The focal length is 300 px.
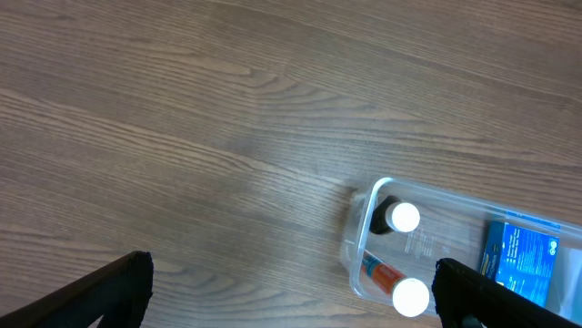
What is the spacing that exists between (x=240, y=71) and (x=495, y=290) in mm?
401

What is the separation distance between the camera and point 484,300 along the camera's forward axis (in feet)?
0.232

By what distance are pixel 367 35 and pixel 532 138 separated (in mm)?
299

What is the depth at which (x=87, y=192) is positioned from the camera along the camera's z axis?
0.382 meters

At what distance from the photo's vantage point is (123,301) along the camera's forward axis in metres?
0.080

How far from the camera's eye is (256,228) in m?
0.398

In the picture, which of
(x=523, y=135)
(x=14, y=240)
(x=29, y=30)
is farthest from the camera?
(x=523, y=135)

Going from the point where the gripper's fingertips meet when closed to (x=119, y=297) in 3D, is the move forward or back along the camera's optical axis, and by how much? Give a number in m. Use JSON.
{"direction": "back", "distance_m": 0.017}

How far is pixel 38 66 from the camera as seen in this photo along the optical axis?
15.44 inches

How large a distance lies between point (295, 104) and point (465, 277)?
36.2 cm

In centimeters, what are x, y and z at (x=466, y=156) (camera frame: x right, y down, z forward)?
(26.0, -1.3, 43.7)

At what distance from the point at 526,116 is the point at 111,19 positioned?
0.630m

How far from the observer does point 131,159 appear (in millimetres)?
391

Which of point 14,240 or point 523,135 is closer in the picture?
point 14,240

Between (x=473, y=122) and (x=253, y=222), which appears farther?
(x=473, y=122)

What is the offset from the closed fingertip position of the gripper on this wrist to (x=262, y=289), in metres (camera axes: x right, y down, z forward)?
(-0.039, 0.131, 0.296)

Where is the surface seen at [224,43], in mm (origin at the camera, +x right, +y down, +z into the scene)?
(-97, -172, 419)

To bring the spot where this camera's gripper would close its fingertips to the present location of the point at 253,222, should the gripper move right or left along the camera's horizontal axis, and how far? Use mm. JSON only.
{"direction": "left", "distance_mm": 52}

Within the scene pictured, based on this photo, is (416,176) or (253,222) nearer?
(253,222)

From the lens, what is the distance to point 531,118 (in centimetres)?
45.2

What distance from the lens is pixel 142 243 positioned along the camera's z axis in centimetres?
38.2

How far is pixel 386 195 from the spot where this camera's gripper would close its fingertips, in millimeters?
306

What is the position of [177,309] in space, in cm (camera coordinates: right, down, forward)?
(-14.8, 18.7, 37.9)

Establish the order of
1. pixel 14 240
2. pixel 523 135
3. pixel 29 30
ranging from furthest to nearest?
pixel 523 135, pixel 29 30, pixel 14 240

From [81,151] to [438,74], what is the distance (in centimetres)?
51.8

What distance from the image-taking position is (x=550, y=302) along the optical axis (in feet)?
1.292

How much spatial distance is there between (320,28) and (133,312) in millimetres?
435
